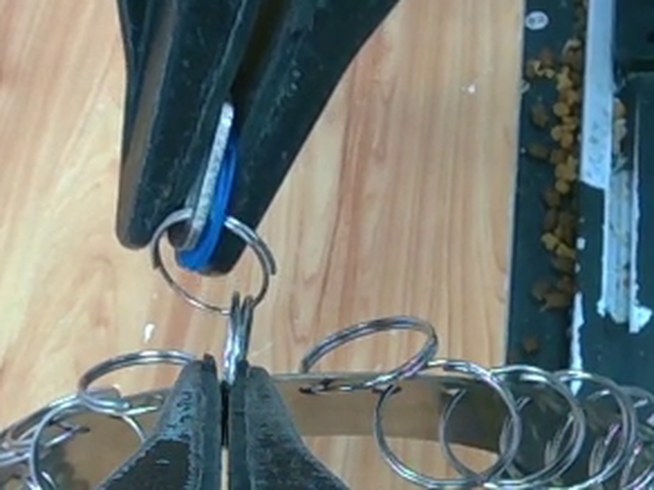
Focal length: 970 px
What's the depth to the surface at (x=346, y=198)? Roughly is fine.
Answer: 0.39 m.
Which is further into the scene, the surface at (x=628, y=153) or the surface at (x=292, y=77)?
Answer: The farther one is the surface at (x=628, y=153).
the surface at (x=182, y=106) vs the surface at (x=115, y=298), which is further away
Answer: I'd go with the surface at (x=115, y=298).
Report the depth value at the surface at (x=1, y=423). Roughly is fine.
Answer: Roughly 0.37 m from the viewpoint.
Please report the distance between the lens and the surface at (x=160, y=142). Roughly is fine.
Answer: 0.13 m from the camera.
From the surface at (x=346, y=198), how far is the surface at (x=182, y=106)? Roughly is fine.
Answer: roughly 0.27 m
